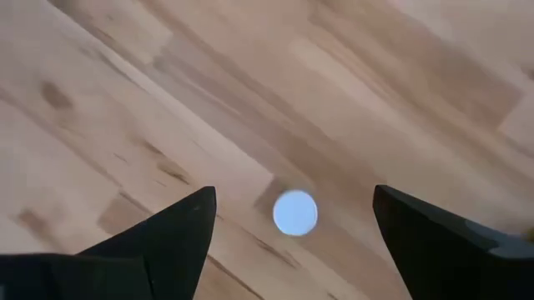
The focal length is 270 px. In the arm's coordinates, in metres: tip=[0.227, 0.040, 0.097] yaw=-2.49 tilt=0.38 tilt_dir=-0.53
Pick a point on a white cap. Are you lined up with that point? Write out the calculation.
White cap: pixel (294, 212)
Going straight down, the gripper lands at: (306, 171)
Offset right in the image: about -0.005 m
Offset up in the image: about -0.019 m
Image right, in the arm's axes = (cos(yaw), sin(yaw)) = (cos(-2.49), sin(-2.49)) = (-0.795, -0.606)
Image up, in the arm's axes = (-sin(yaw), cos(yaw)) = (0.606, -0.795)
Move = offset right * image right + offset up * image up = -0.005 * (-0.795, -0.606) + (-0.019) * (0.606, -0.795) = (-0.008, 0.018) m
New position = tip + move = (0.227, 0.040) + (-0.008, 0.018) = (0.219, 0.058) m
Length of the move = sqrt((-0.008)^2 + 0.018^2) = 0.01970 m
Lined up (within 0.02 m)? 0.01970 < 0.02, so yes
